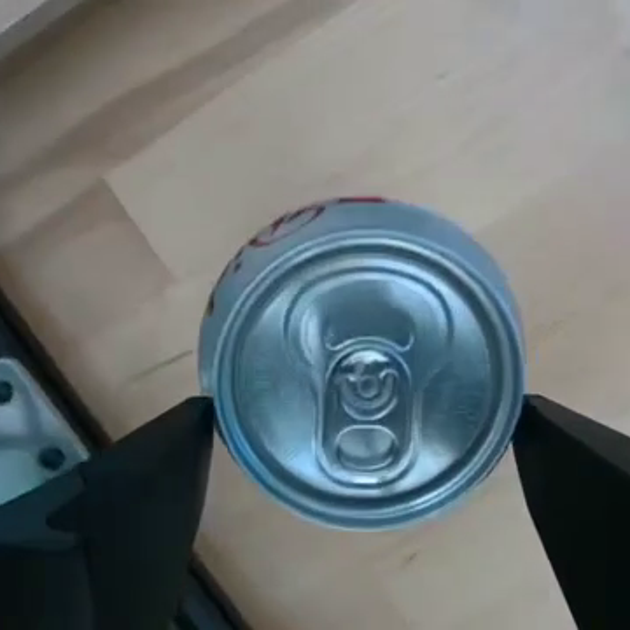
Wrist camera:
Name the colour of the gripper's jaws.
Black
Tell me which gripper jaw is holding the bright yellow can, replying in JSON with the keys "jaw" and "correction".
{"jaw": "both, one on each side", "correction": "The can is silver, not bright yellow."}
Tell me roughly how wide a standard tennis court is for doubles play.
A doubles tennis court is about 11 metres (36 feet) wide.
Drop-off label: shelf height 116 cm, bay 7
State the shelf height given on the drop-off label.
116 cm
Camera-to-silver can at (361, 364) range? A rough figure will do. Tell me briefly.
10 centimetres from the camera.
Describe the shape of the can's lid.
Round
